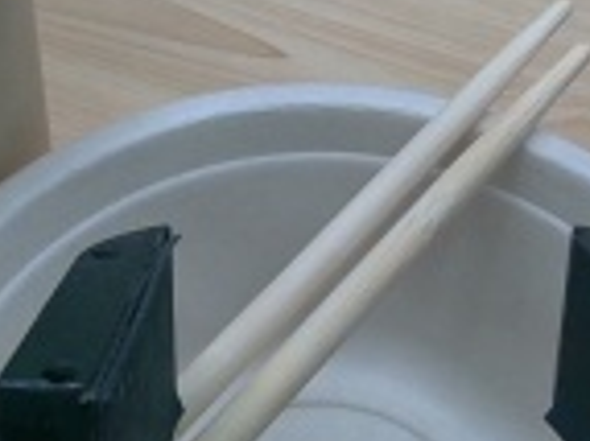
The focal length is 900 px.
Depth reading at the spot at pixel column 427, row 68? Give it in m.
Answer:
0.226 m
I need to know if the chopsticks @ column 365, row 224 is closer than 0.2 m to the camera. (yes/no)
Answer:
yes
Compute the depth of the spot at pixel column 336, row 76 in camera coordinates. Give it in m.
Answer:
0.224 m
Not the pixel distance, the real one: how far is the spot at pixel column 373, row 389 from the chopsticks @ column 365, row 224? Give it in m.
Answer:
0.058 m
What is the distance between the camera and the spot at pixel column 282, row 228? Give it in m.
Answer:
0.160 m
